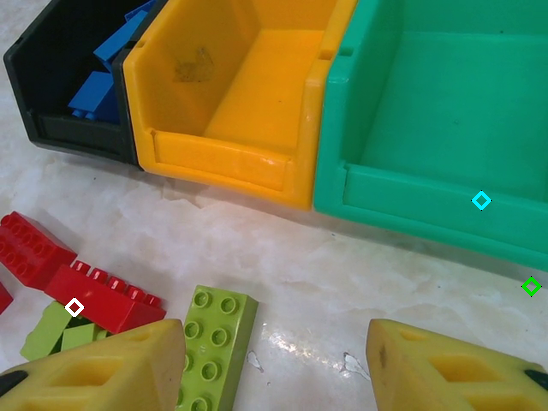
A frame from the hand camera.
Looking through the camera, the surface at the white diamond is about 187 mm away.
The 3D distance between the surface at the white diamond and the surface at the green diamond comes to 238 mm.
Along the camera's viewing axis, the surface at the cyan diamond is 142 mm out.
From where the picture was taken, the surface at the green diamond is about 161 mm away.
